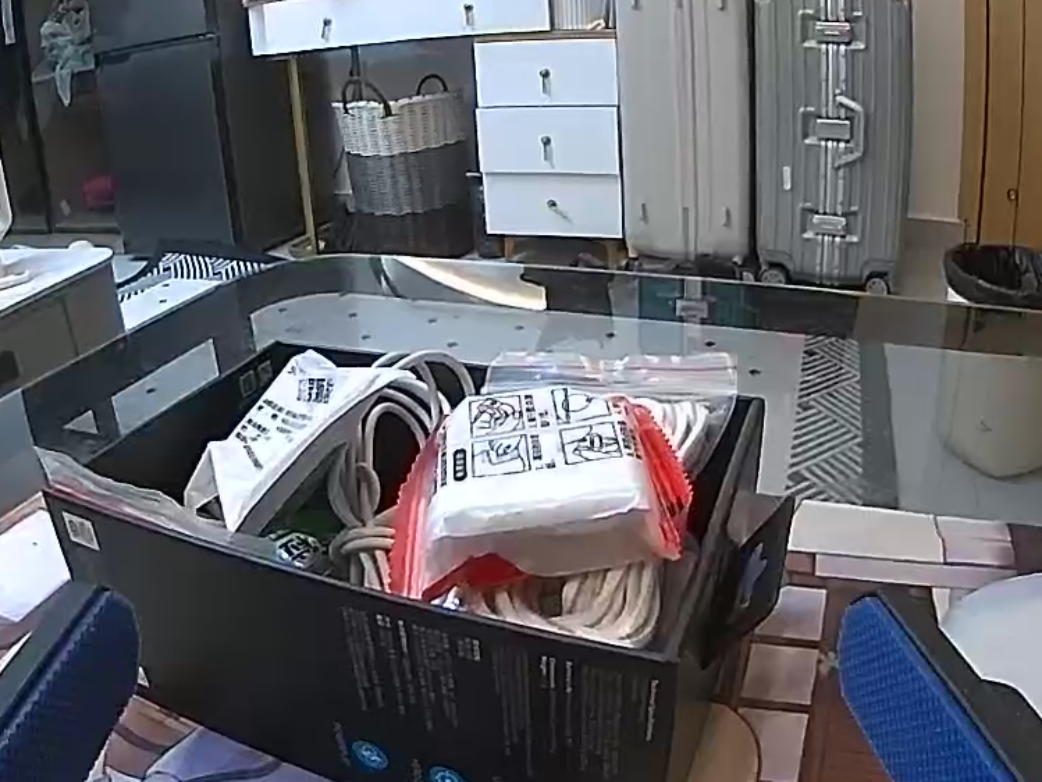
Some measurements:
Input: What would a ruler say the white dresser @ [546, 92] is, lengthwise? Report lengths in millimeters. Tell me briefly.
Output: It's 482 mm long.
Input: What depth does the camera see the black box @ [546, 739] at? Report lengths in millimeters. Tell me briefly.
Output: Roughly 169 mm.
